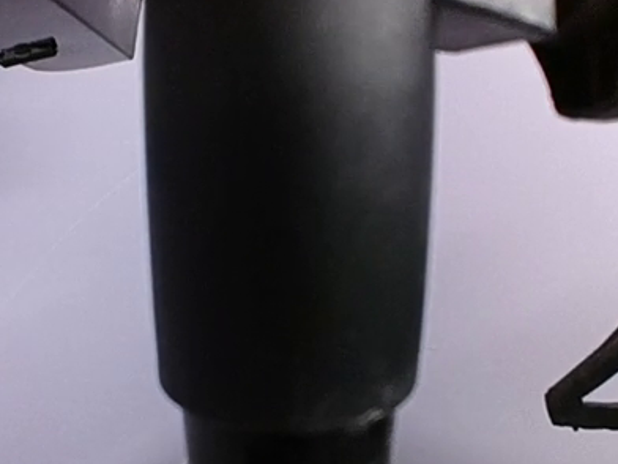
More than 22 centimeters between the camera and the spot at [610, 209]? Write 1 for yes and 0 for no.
1
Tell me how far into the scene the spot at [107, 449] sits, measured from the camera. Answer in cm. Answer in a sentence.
The camera sees the spot at [107, 449] at a depth of 49.1 centimeters.
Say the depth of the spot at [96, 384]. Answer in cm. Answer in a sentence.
From where the picture was taken, the spot at [96, 384] is about 47.0 centimeters away.
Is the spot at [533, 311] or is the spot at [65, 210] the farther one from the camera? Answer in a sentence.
For the spot at [533, 311] versus the spot at [65, 210], the deeper object is the spot at [533, 311].
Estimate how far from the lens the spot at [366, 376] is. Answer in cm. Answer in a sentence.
The depth of the spot at [366, 376] is 4.1 centimeters.
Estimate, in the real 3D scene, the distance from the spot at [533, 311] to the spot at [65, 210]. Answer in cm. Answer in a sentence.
The direct distance between the spot at [533, 311] and the spot at [65, 210] works out to 49.7 centimeters.
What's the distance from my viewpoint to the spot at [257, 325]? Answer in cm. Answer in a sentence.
In camera coordinates, the spot at [257, 325] has a depth of 4.0 centimeters.
